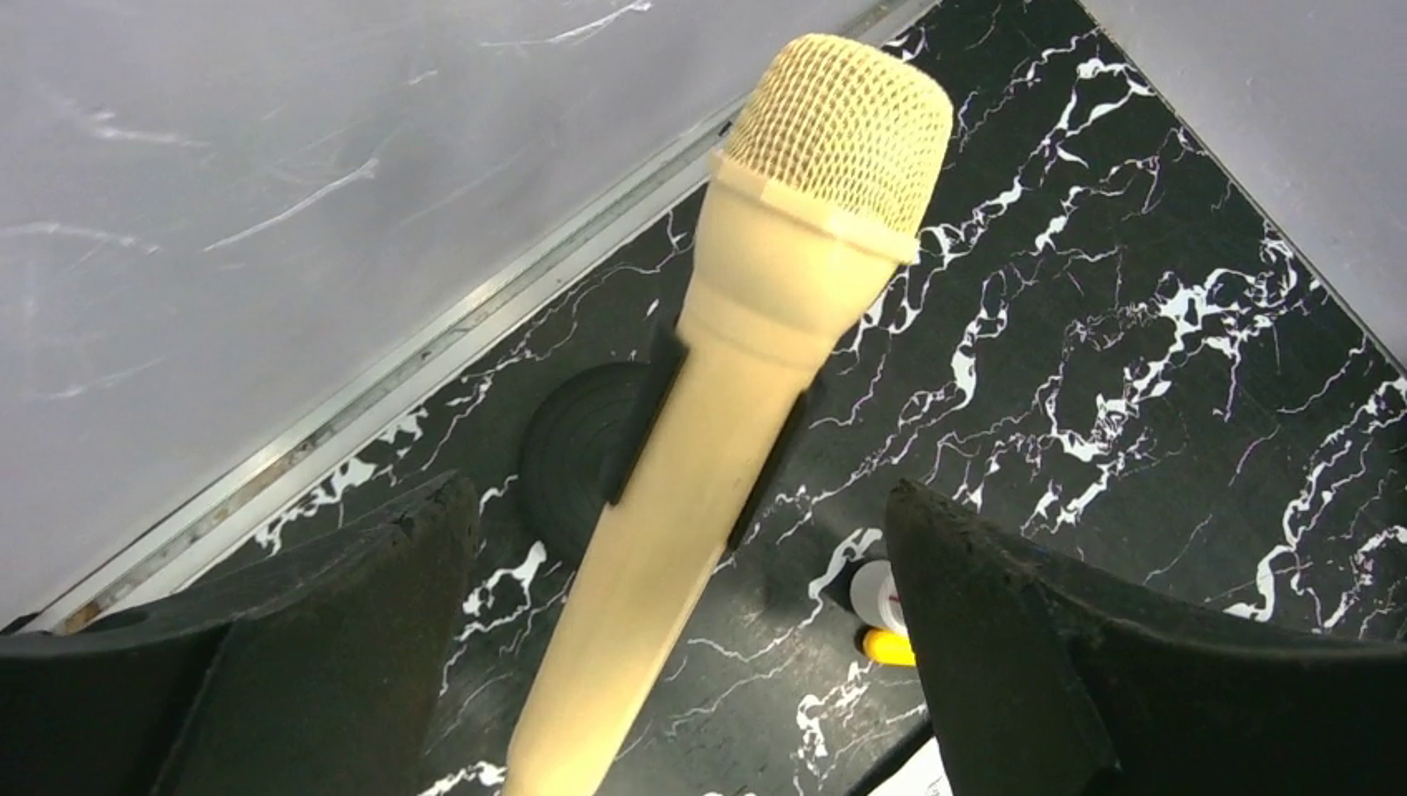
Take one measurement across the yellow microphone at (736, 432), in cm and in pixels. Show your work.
Real span ≈ 17.1 cm
Endpoints: (643, 702), (870, 47)
Apparent span = √((870 − 643)² + (702 − 47)²) = 693 px
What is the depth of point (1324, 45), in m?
0.391
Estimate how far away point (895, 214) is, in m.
0.140
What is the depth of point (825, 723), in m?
0.368
